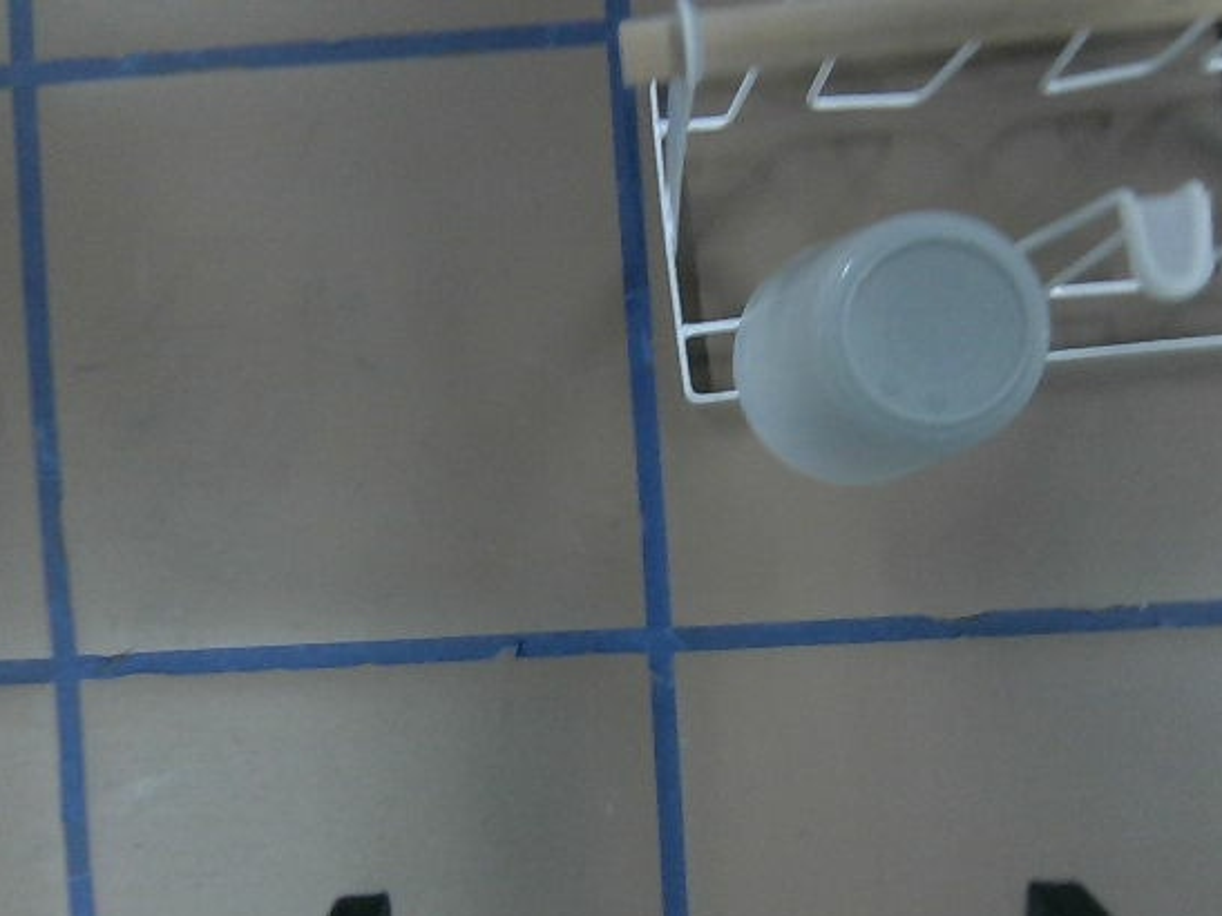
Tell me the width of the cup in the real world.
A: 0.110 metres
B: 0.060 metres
B
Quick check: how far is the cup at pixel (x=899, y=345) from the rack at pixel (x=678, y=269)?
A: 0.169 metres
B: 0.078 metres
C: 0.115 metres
A
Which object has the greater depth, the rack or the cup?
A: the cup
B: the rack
B
